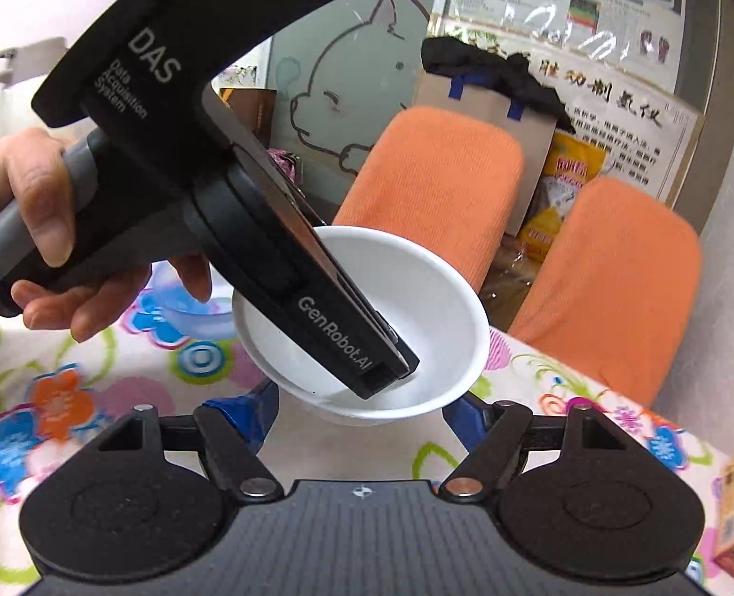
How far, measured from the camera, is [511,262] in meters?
0.911

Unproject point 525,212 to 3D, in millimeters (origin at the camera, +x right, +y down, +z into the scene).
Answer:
(470, -252, 944)

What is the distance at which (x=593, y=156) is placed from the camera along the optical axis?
33.40 inches

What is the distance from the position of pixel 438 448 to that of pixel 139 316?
258 millimetres

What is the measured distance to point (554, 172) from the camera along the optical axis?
2.899 feet

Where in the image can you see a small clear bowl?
(195, 311)

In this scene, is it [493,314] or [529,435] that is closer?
[529,435]

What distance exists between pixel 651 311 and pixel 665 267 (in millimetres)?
98

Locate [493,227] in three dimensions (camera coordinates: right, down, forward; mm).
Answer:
(249, -139, 649)

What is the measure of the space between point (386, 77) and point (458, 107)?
18.12 inches

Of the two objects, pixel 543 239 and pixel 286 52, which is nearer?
pixel 543 239

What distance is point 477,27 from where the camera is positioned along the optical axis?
34.15 inches

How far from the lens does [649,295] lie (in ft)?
1.825

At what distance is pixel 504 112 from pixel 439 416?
899mm

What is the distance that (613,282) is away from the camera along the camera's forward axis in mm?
593

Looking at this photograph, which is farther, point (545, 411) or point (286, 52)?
point (286, 52)

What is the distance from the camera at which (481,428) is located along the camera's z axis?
3.80 inches

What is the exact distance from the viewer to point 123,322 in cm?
24.5
